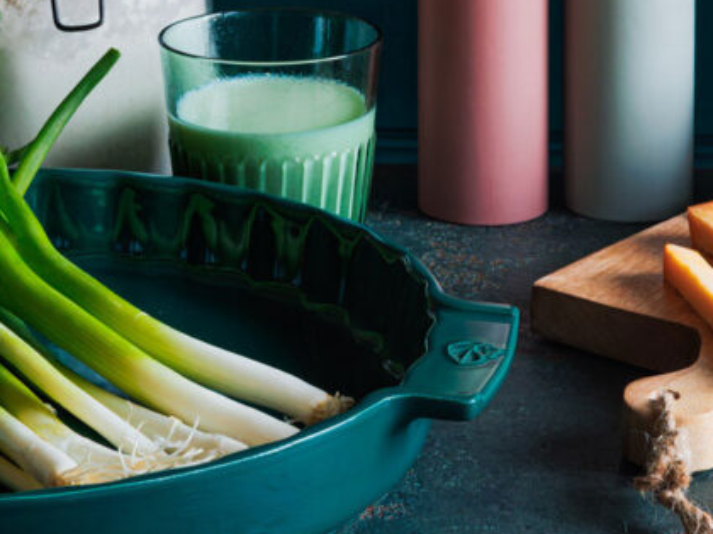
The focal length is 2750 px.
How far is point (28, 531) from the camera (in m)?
0.852
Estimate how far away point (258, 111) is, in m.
1.111
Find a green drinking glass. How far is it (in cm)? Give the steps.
Pixel: (275, 102)
Endpoints: (160, 51), (374, 146)
Apparent span = √((374 - 160)² + (146 - 51)²) = 234 px
Real span ≈ 9.5 cm
Distance from the camera = focal length · real span / apparent span = 2750 · 9.5 / 234 = 111.6 cm
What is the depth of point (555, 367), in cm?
105.1
